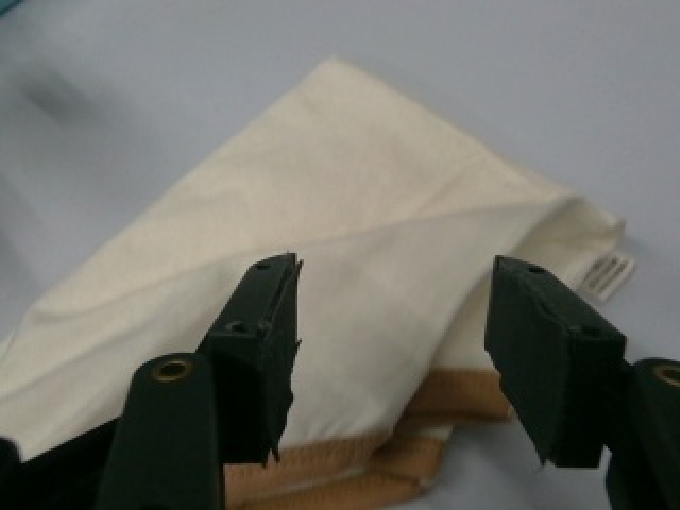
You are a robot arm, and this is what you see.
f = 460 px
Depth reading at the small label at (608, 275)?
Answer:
5.9 inches.
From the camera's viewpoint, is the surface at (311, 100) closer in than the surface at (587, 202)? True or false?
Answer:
False.
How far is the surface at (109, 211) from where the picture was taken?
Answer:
8.3 inches.
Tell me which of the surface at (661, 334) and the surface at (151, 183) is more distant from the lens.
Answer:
The surface at (151, 183).
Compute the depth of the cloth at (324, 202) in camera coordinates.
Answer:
7.4 inches.
